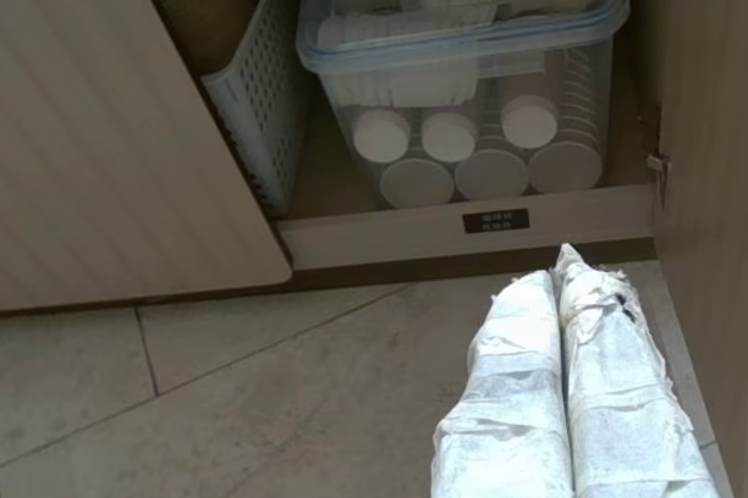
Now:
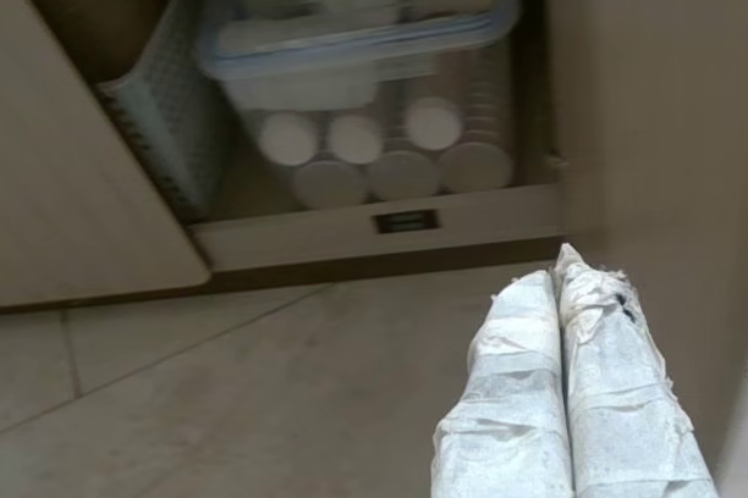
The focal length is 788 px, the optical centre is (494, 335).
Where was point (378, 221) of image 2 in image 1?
[467, 220]
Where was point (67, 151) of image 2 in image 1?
[166, 146]
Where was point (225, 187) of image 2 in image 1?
[300, 184]
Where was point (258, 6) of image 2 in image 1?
[353, 1]
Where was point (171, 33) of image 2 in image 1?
[263, 28]
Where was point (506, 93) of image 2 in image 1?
[607, 91]
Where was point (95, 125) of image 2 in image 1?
[198, 119]
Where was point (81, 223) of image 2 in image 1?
[169, 220]
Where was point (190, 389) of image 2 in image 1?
[271, 389]
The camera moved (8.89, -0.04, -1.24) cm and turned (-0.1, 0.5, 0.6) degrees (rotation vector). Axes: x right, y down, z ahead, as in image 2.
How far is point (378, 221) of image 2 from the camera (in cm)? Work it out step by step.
Same point in image 1: (467, 220)
Lens distortion: small
Corrected for the turn = (467, 220) rotated by (0.1, -0.5, -0.6) degrees = (459, 219)
Disparity in x = 459 − 378 = 81 px
Pixels from centre = 459 − 494 = -35 px
Depth = (focal length × move right − pixels from centre × move ahead) ÷ disparity = (788 × 8.89 − (-35) × (-1.24)) ÷ 81 = (7005.32 − 43.4) ÷ 81 = 6961.92 ÷ 81 = 85.9 cm
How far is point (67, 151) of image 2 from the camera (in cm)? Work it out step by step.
Same point in image 1: (166, 146)
Lens distortion: small
Corrected for the turn = (166, 146) rotated by (0.1, -0.5, -0.6) degrees = (156, 147)
Disparity in x = 156 − 67 = 89 px
Pixels from centre = 156 − 494 = -338 px
Depth = (focal length × move right − pixels from centre × move ahead) ÷ disparity = (788 × 8.89 − (-338) × (-1.24)) ÷ 89 = (7005.32 − 419.12) ÷ 89 = 6586.2 ÷ 89 = 74.0 cm
